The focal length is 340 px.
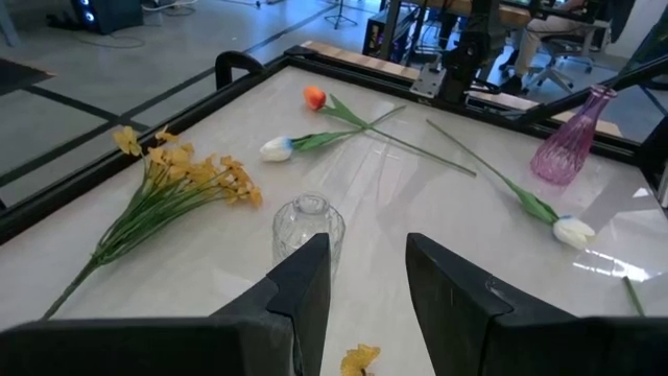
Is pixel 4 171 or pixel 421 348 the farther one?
pixel 4 171

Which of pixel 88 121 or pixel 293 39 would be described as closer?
pixel 88 121

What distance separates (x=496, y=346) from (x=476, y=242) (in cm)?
40.0

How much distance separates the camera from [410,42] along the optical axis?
110.44 inches

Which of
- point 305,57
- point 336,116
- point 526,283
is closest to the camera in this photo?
point 526,283

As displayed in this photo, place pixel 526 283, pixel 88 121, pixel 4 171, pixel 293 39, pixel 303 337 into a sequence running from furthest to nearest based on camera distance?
pixel 293 39 > pixel 88 121 > pixel 4 171 > pixel 526 283 > pixel 303 337

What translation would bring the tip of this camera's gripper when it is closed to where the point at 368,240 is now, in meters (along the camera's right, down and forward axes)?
(0.028, 0.040, 0.297)

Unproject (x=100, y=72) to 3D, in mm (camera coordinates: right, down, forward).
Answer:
(-1637, -820, 2313)

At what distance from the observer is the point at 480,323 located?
0.201 feet

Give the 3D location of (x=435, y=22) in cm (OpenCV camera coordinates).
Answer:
(88.1, -151.0, 300.9)

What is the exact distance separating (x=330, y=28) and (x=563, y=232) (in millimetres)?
3547

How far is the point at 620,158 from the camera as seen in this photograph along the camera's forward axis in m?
0.626

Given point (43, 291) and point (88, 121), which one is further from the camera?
point (88, 121)

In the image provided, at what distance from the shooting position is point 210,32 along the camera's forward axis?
10.152ft

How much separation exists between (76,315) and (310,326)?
12.83 inches

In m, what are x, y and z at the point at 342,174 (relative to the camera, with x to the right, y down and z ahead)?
(0.008, -0.024, 0.493)

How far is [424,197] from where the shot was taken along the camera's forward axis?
478 millimetres

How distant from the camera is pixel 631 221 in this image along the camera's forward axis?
1.635ft

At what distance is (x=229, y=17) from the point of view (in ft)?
11.395

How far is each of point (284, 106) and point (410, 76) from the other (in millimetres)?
325

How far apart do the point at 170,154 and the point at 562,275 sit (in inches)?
19.40

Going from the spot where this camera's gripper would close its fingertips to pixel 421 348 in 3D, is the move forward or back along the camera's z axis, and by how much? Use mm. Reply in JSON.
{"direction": "forward", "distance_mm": 204}

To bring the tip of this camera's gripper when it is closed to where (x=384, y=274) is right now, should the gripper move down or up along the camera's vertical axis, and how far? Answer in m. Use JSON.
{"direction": "down", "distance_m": 0.072}

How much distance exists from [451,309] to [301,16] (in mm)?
4140

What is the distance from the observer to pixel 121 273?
330 mm

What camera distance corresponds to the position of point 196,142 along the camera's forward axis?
505 mm

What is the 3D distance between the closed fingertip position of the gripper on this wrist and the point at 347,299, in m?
0.251
